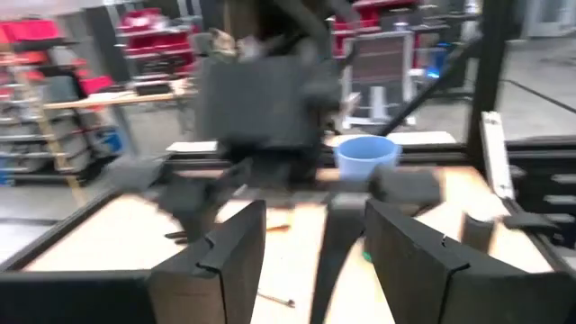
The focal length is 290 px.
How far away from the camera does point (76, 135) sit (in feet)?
8.395

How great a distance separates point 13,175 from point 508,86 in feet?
18.936

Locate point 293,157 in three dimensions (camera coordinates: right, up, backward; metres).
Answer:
(0.002, 0.003, -0.150)

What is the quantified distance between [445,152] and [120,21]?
4977 millimetres

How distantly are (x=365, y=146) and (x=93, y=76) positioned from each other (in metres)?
2.720

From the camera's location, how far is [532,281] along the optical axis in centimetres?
4.0

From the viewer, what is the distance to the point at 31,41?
86.48 inches

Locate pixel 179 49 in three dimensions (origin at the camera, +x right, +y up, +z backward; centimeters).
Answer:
(-164.6, 171.3, -429.9)

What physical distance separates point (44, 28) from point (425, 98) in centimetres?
299.6

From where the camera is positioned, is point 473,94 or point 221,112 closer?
point 221,112

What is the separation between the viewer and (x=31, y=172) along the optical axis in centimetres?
267.5

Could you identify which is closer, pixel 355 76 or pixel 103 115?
pixel 355 76

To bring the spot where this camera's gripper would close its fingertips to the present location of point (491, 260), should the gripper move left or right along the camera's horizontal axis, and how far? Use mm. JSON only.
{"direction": "right", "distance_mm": 33}

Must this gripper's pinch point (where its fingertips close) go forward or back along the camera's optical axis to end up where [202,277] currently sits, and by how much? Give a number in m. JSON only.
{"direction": "back", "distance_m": 0.054}

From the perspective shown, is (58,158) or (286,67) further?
(58,158)

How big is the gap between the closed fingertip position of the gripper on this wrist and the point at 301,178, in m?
0.046

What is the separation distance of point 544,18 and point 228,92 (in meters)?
6.335

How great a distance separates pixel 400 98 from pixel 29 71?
2814 mm

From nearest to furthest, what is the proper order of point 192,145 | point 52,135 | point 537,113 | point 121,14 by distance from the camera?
point 192,145, point 52,135, point 537,113, point 121,14

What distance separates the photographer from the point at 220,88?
0.389 feet

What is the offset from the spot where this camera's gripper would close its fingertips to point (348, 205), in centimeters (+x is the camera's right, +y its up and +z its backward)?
(1.8, -0.1, -3.1)

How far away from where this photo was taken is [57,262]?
449 mm

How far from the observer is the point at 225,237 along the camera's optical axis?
0.076m

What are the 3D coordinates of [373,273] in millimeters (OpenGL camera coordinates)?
(104, -135, -360)

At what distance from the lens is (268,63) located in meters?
0.114

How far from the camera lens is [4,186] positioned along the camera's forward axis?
2.792 meters

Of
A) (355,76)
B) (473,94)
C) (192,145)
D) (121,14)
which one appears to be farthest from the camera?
(121,14)
